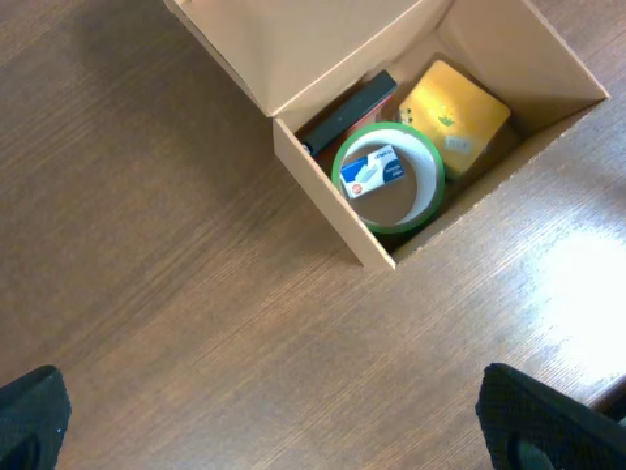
Should a stitched panorama frame go on the right or left edge to reveal more space on the side of the gripper opposite the yellow notepad? Answer: left
Turned upside down, would this picture show the green tape roll on the gripper's right? Answer: no
